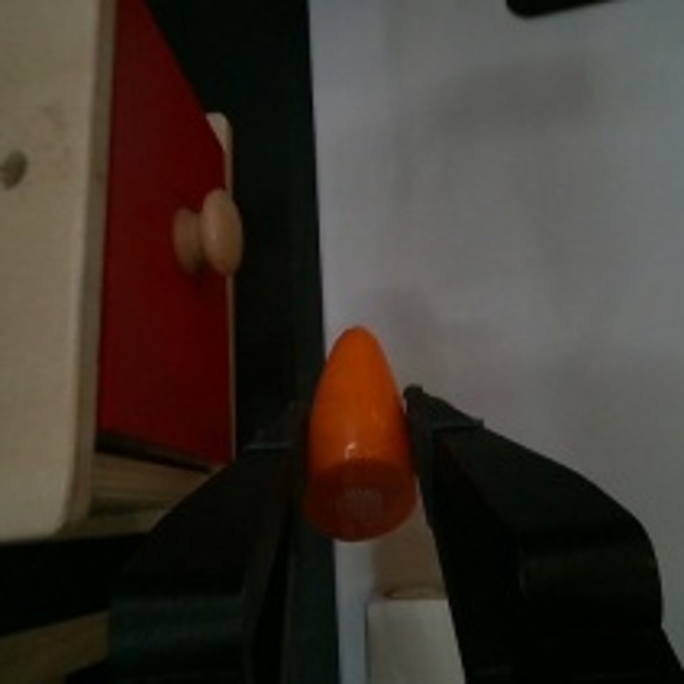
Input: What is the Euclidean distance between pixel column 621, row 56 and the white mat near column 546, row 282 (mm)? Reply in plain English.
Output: approx 114 millimeters
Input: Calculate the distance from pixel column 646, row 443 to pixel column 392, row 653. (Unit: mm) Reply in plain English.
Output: Close to 132 millimeters.
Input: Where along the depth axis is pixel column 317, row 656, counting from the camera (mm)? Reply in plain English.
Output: Looks like 221 millimeters.
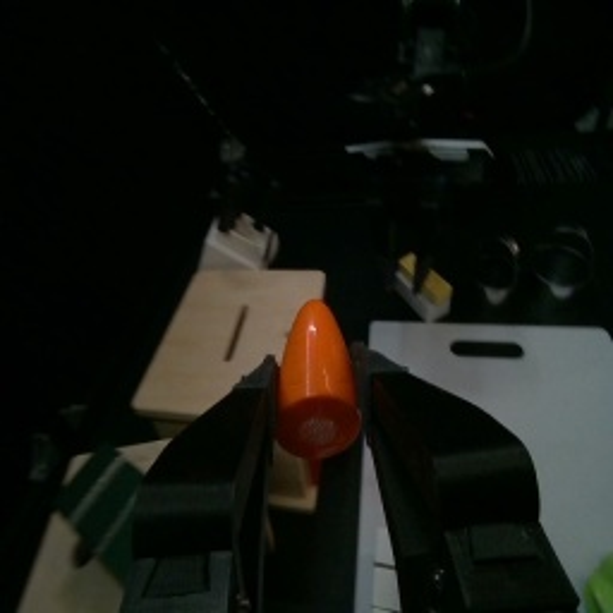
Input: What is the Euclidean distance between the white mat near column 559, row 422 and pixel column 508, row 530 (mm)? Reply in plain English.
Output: approx 371 millimeters
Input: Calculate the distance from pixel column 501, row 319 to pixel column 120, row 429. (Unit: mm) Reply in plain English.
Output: Close to 476 millimeters.
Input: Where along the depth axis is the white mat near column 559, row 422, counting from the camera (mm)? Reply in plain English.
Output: Looks like 371 millimeters.
